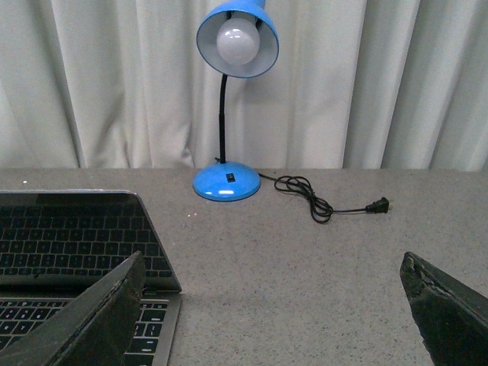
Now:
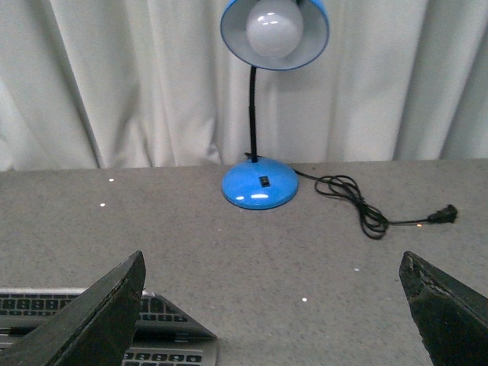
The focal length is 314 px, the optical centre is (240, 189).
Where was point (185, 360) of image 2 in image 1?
[152, 307]
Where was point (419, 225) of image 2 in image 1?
[358, 214]
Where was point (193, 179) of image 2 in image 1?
[168, 178]
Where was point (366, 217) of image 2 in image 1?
[316, 207]
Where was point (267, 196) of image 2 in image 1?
[233, 191]
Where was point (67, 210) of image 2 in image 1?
hidden
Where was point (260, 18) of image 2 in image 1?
[227, 33]
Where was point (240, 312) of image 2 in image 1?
[203, 275]
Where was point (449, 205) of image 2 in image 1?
[383, 198]
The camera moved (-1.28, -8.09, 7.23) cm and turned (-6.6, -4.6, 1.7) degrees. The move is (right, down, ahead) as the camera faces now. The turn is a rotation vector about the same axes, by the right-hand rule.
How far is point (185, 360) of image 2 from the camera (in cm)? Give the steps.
Same point in image 1: (152, 307)
Lens distortion: small
Without the rotation = (152, 307) rotated by (6.6, 4.6, -1.7) degrees = (184, 268)
Disparity in y = 268 - 360 = -92 px
Pixels from centre = 268 - 189 = 79 px
Depth = (focal length · move down - pixels from centre · move ahead) / disparity = (314 · (-8.09) - 79 · 7.23) / (-92) = (-2540.26 - 571.17) / (-92) = -3111.43 / (-92) = 33.8 cm
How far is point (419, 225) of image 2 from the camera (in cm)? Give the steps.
Same point in image 1: (358, 214)
Lens distortion: small
Without the rotation = (358, 214) rotated by (6.6, 4.6, -1.7) degrees = (388, 174)
Disparity in y = 174 - 225 = -51 px
Pixels from centre = 174 - 189 = -15 px
Depth = (focal length · move down - pixels from centre · move ahead) / disparity = (314 · (-8.09) - (-15) · 7.23) / (-51) = (-2540.26 - (-108.45)) / (-51) = -2431.81 / (-51) = 47.7 cm
